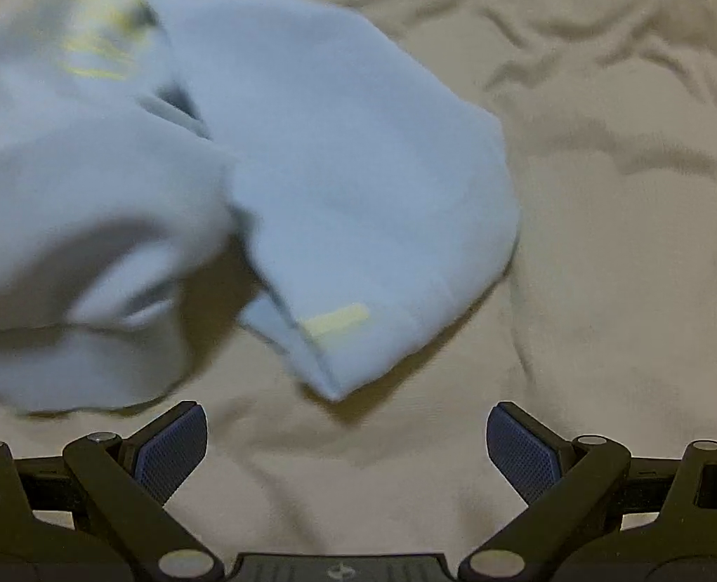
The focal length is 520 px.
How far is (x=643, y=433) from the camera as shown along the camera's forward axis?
0.842 ft

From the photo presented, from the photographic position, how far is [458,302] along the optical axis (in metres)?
0.265

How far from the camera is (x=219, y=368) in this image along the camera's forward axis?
279 millimetres

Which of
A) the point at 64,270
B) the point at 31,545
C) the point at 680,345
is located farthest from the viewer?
the point at 680,345

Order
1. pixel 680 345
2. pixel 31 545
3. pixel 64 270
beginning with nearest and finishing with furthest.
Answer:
pixel 31 545 < pixel 64 270 < pixel 680 345

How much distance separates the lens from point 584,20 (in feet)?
1.070

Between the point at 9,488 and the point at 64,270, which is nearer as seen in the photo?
the point at 9,488

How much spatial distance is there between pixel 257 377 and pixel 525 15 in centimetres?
30.3

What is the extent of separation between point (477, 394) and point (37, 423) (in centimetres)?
25.0

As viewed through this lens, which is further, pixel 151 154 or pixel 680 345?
pixel 680 345

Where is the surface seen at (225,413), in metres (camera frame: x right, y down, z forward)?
(-0.072, 0.066, 0.274)

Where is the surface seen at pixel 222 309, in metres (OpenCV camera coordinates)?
(-0.075, 0.010, 0.285)

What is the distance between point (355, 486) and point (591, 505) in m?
0.211

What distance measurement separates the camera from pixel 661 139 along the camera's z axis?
0.303 meters

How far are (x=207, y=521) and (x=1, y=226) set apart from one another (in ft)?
0.599

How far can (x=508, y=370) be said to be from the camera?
0.900 feet

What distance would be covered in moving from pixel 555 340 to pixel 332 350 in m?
0.125

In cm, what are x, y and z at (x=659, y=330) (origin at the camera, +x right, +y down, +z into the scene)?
(17.6, 2.3, 27.3)

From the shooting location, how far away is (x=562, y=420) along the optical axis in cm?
26.3

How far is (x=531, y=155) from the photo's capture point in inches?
11.92

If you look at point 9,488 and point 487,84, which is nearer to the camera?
point 9,488

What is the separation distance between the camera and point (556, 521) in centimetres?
6.5

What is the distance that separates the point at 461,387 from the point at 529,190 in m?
0.122
